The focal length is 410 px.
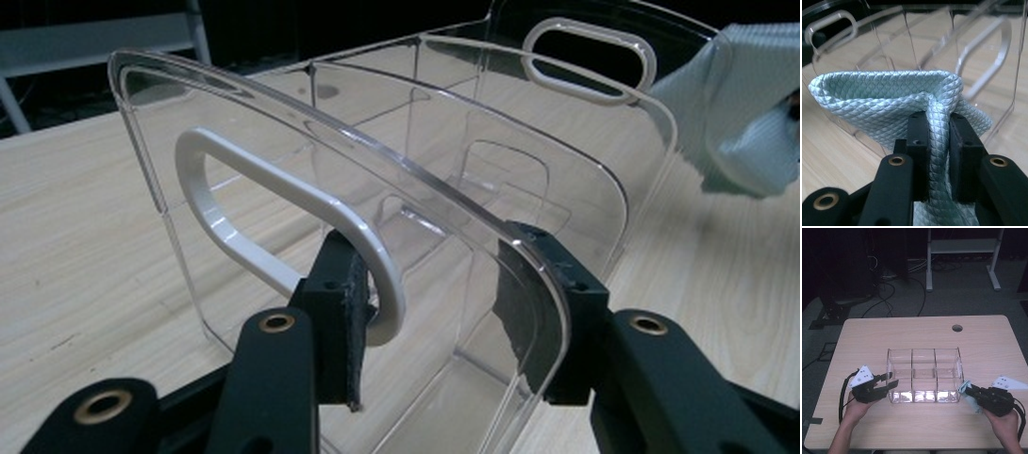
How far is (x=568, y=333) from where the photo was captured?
2.82 inches

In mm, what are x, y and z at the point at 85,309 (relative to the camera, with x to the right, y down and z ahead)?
(-170, 44, 219)

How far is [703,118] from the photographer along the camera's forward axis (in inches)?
9.70

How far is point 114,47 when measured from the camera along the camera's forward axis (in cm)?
163.6

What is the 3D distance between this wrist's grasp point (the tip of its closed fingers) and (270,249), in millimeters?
179

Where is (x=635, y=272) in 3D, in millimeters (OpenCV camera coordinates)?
(158, 31, 274)

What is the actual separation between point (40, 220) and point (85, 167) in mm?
70

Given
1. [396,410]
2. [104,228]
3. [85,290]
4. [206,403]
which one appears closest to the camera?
[206,403]

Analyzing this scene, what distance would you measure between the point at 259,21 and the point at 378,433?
2.493 metres

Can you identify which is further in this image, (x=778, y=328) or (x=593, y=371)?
(x=778, y=328)

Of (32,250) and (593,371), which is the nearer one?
(593,371)

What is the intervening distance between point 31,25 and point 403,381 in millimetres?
2054

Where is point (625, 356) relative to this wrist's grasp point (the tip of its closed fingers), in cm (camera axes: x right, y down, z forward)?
(2.5, 1.2, -5.2)

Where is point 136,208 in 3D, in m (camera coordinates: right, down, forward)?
(-0.187, -0.013, 0.288)

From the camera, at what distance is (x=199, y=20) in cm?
178.8

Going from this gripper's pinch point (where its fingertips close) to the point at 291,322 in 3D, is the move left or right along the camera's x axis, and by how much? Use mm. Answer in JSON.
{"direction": "left", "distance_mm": 27}

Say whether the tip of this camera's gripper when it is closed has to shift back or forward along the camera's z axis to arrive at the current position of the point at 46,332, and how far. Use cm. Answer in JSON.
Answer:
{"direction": "forward", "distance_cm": 9.3}

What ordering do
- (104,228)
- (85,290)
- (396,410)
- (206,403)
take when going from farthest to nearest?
(104,228) > (85,290) > (396,410) > (206,403)

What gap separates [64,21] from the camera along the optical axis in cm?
159.9

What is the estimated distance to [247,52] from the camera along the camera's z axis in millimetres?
2273

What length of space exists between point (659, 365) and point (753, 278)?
11.95 inches

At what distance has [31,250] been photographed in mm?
250

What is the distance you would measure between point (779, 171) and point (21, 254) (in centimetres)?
46.3

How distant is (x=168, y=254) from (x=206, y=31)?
2.171 meters

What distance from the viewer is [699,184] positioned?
1.240ft

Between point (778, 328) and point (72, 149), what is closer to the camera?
point (778, 328)

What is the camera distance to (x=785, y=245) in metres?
0.313
